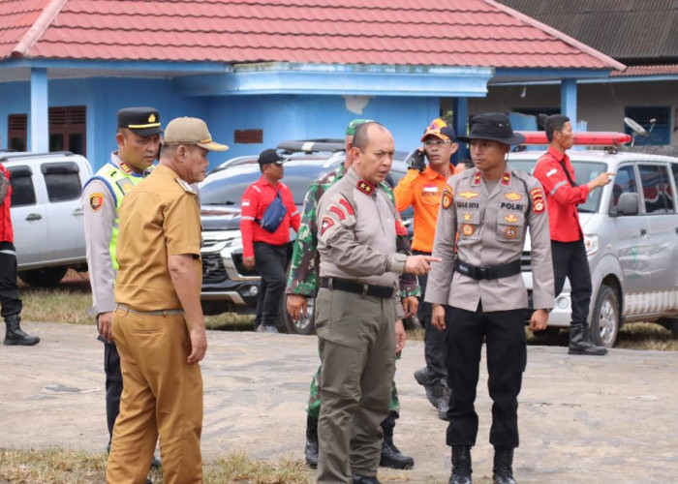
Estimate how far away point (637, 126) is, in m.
16.078
